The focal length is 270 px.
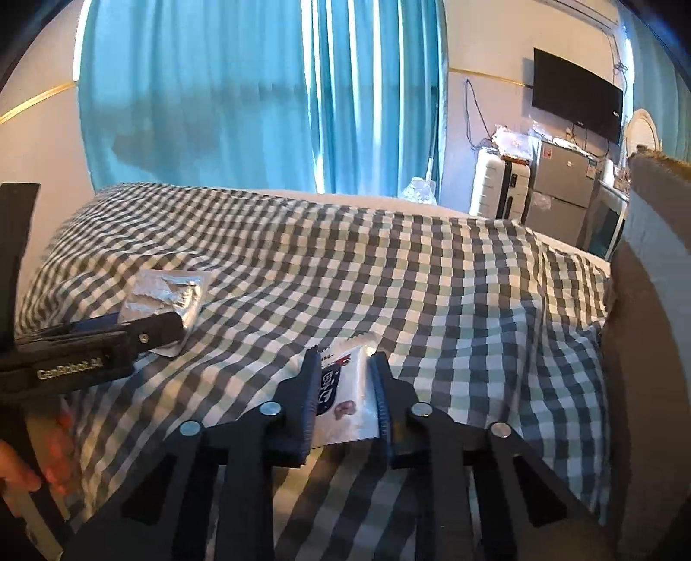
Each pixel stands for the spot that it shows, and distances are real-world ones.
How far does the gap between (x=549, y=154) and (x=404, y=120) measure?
966mm

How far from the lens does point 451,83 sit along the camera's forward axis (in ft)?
3.97

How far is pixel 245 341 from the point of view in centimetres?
14.3

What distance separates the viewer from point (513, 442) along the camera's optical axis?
0.181 ft

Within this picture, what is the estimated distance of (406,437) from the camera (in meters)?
0.07

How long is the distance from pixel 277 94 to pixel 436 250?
5.313 ft

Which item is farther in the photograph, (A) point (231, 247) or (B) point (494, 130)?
(B) point (494, 130)

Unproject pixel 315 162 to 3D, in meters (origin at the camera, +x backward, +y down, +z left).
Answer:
(-1.833, -0.938, 0.222)

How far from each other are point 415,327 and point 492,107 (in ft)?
5.88

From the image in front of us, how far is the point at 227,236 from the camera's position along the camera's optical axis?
239 mm

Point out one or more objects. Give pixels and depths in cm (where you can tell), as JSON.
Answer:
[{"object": "checked cloth", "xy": [389, 276]}, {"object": "tall brown cardboard wall", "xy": [648, 302]}, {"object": "dark printed label", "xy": [329, 389], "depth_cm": 10.3}]

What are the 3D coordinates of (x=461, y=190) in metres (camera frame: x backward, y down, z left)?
(-1.604, -0.666, -0.793)

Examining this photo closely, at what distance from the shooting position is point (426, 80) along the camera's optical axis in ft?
4.22

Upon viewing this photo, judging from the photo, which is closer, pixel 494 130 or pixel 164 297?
pixel 164 297

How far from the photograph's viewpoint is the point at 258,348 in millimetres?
138

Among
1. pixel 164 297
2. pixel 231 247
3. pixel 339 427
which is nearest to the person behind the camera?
pixel 339 427

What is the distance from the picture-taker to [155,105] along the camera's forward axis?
0.60 m

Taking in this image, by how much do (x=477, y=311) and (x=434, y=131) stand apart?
178.3 centimetres
